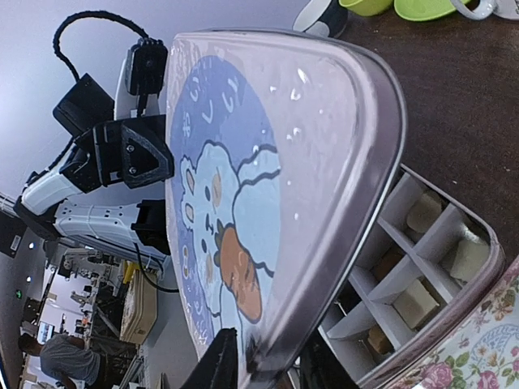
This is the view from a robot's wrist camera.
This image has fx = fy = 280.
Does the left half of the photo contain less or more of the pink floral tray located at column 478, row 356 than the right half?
less
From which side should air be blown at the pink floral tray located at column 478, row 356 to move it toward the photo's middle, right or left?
right
